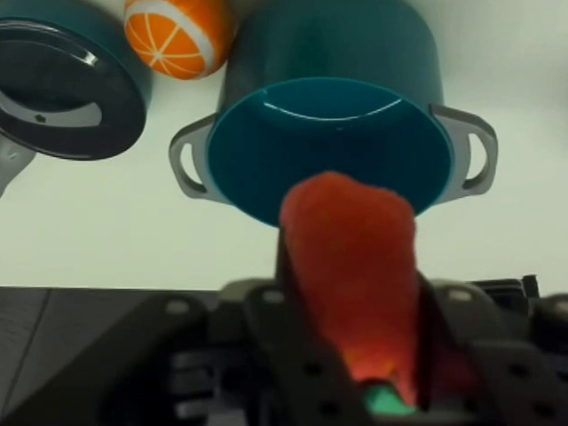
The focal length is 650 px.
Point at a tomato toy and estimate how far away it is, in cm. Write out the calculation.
Location: (348, 257)
Opposite edges: (301, 295), (420, 285)
Apparent size = sqrt((420 - 301)^2 + (295 - 285)^2) = 119 px
Physical size: about 2.6 cm
Depth = focal length * physical size / apparent size = 650 * 2.6 / 119 = 14.2 cm
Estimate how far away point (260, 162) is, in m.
0.348
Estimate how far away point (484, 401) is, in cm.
9.5
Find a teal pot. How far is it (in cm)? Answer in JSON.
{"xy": [335, 40], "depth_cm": 28.0}
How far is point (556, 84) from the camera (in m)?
0.343
